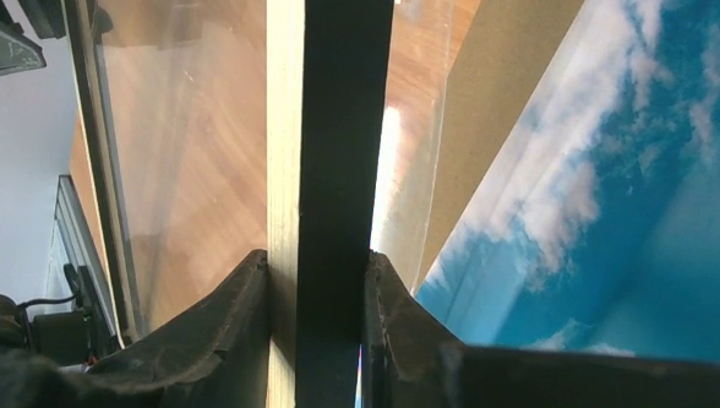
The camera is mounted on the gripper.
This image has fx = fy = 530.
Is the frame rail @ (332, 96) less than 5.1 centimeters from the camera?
no

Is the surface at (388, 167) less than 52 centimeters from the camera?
yes

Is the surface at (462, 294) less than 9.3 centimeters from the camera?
no

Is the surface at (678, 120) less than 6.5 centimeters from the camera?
no

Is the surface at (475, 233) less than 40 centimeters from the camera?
yes

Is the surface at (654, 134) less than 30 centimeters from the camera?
yes

